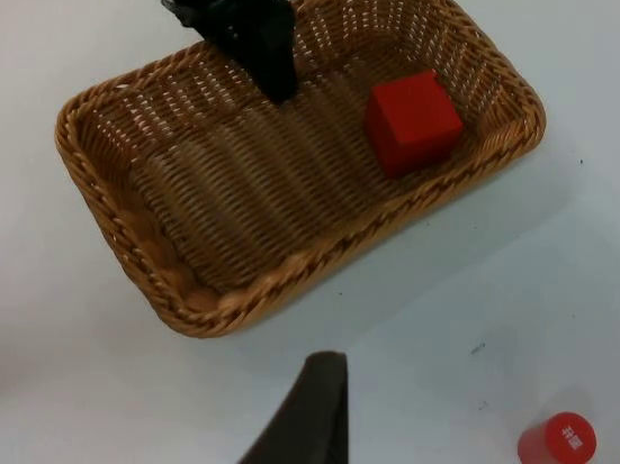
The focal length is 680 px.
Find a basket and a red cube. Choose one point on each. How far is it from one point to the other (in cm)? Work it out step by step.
Basket: at (226, 197), depth ≈ 48.6 cm
Red cube: at (413, 126), depth ≈ 45.8 cm
Offset in the image plane ≈ 13.9 cm
Depth offset = 48.6 - 45.8 = 2.8 cm
Distance = sqrt(offset in the image plane^2 + depth offset^2) = sqrt(13.9^2 + 2.8^2) = 14.2 cm
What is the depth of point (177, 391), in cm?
43.6
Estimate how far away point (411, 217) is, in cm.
44.0
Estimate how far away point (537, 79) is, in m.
0.569
